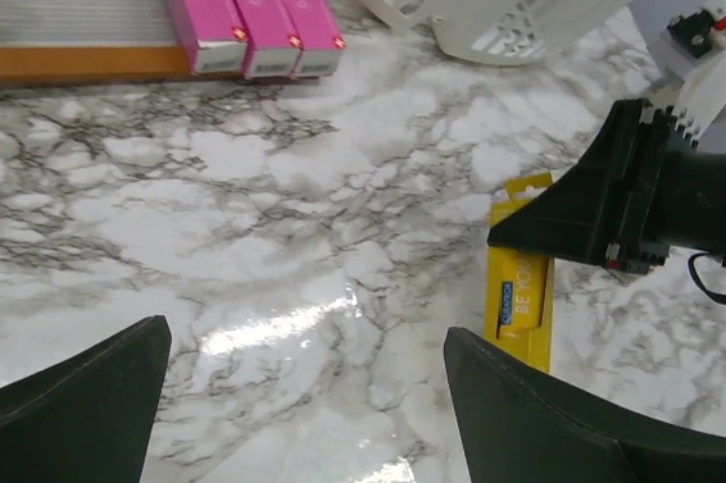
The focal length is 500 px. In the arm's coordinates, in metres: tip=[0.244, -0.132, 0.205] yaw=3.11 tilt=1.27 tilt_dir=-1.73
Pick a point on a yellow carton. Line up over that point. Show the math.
Yellow carton: at (518, 278)
Spot straight below the gripper: (194, 407)
Error right in the picture: about 0.203 m
Error up in the picture: about 0.089 m
Picture right, in the arm's axes = (cos(yaw), sin(yaw)) = (cos(3.11), sin(3.11)) = (-1.000, 0.032)
Picture up, in the arm's axes = (-sin(yaw), cos(yaw)) = (-0.032, -1.000)
Move = error right * picture right + error up * picture up = 0.203 * (-1.000, 0.032) + 0.089 * (-0.032, -1.000) = (-0.206, -0.083) m
New position = tip + move = (0.244, -0.132) + (-0.206, -0.083) = (0.038, -0.215) m
Length of the move = sqrt((-0.206)^2 + (-0.083)^2) = 0.222 m
Lined up already (within 0.02 m)? 0.222 >= 0.02, so no
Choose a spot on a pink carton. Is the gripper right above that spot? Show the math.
Pink carton: at (208, 22)
Spot straight below the gripper: (194, 407)
Error right in the picture: about -0.025 m (as if seen from straight overhead; perspective puts the point's pixel right of the landing spot)
Error up in the picture: about 0.240 m
Picture right, in the arm's axes = (cos(yaw), sin(yaw)) = (cos(3.11), sin(3.11)) = (-1.000, 0.032)
Picture up, in the arm's axes = (-sin(yaw), cos(yaw)) = (-0.032, -1.000)
Move = error right * picture right + error up * picture up = -0.025 * (-1.000, 0.032) + 0.240 * (-0.032, -1.000) = (0.017, -0.241) m
New position = tip + move = (0.244, -0.132) + (0.017, -0.241) = (0.261, -0.373) m
Length of the move = sqrt(0.017^2 + (-0.241)^2) = 0.242 m
Lined up (within 0.02 m)? 0.242 >= 0.02, so no
